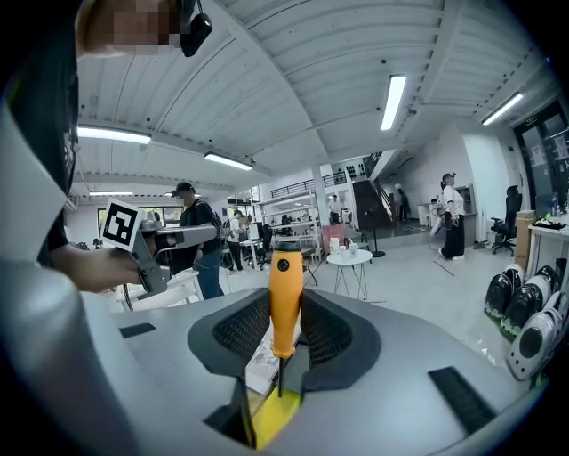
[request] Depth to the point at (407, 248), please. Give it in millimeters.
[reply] 2772 mm.
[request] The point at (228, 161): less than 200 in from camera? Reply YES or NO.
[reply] YES.
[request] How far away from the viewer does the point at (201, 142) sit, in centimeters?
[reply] 233.1 cm.
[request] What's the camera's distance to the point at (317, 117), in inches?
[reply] 83.2 in.
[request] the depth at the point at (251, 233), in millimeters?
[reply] 3604 mm.
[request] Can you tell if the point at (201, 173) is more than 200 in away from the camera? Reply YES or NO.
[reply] NO.
